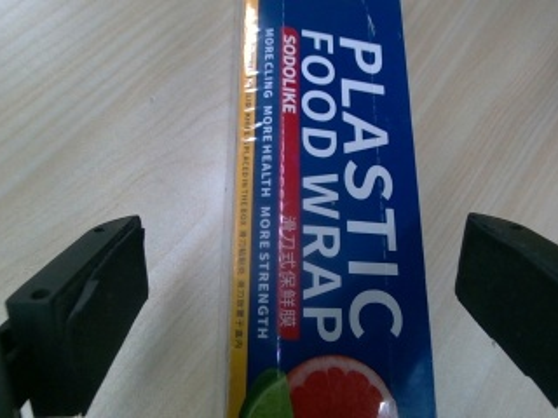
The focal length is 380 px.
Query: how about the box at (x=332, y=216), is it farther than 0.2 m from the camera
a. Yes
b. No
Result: b
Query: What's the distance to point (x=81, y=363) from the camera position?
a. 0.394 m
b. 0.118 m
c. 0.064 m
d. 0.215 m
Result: c
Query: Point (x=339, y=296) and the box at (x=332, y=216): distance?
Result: 0.019 m
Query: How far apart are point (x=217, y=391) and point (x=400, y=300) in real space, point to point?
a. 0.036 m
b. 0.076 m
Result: b
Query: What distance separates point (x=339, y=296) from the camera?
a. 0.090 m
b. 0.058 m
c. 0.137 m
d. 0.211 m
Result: a
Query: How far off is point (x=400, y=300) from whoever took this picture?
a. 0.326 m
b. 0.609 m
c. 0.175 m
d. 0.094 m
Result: d
